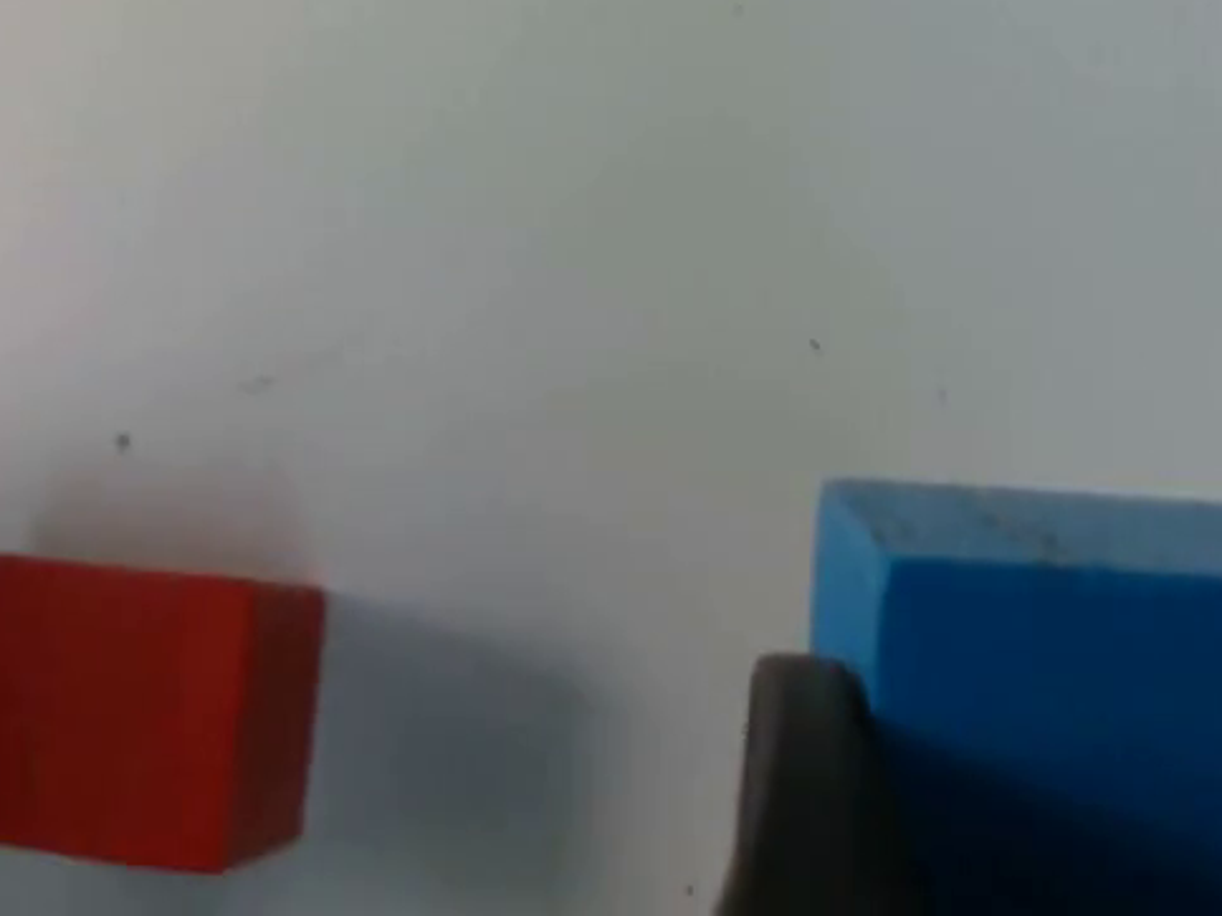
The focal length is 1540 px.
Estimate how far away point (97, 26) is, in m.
0.349
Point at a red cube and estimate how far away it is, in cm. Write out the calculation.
Location: (135, 702)
Edges: (117, 860), (151, 574)
Size in the image = sqrt((151 - 117)**2 + (860 - 574)**2) = 288 px
True size ~ 4.8 cm
Depth = focal length * true size / size in the image = 1540 * 4.8 / 288 = 25.7 cm
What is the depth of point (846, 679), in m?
0.111
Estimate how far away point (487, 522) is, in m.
0.319
